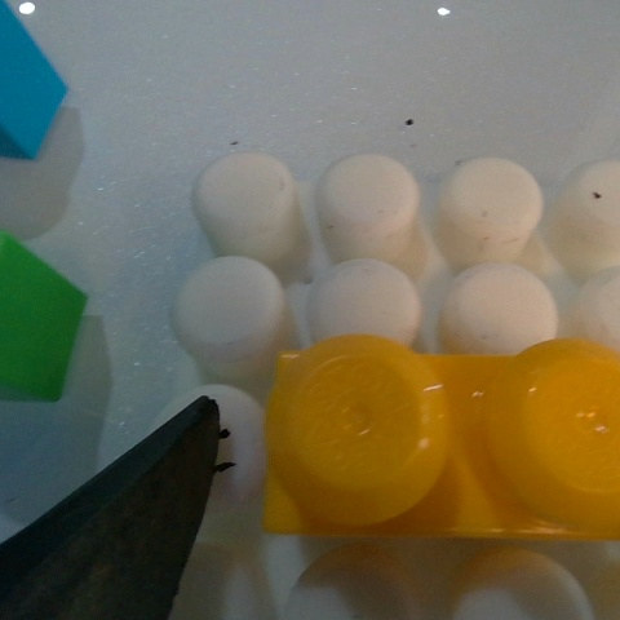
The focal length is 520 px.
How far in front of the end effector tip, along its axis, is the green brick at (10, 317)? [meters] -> around 0.022 m
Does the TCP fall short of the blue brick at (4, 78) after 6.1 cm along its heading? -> yes
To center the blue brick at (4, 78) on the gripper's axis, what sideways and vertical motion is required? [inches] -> left 4.6 in, then up 2.2 in
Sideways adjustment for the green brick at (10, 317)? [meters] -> left 0.090 m
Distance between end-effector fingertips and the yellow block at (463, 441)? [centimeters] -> around 1.7 cm
